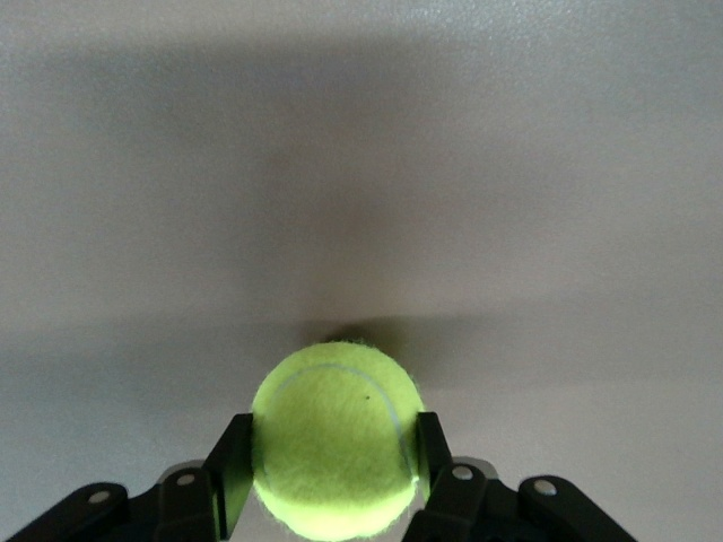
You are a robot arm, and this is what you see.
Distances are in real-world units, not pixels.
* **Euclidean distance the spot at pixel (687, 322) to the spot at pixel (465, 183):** 11.1 centimetres.
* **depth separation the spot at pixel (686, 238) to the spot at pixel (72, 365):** 3.8 centimetres.
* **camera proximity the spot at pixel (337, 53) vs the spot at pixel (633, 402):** The spot at pixel (337, 53).
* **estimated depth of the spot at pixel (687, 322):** 17.5 centimetres.
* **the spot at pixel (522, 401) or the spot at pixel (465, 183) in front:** The spot at pixel (465, 183).
